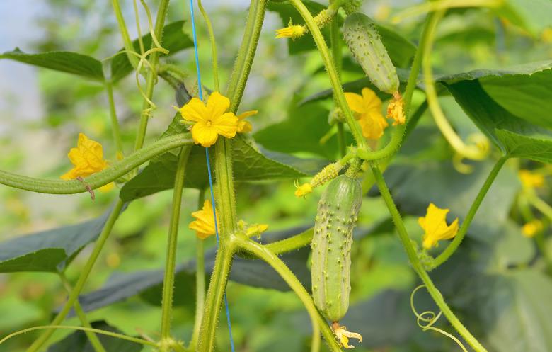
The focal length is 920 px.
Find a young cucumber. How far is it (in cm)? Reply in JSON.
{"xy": [335, 246], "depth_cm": 58.2}
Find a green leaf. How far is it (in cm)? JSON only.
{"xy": [242, 169], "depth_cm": 68.3}
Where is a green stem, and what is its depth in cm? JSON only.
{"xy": [173, 246], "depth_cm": 66.1}
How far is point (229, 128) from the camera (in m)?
0.61
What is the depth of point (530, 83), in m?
0.76
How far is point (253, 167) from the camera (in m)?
0.68
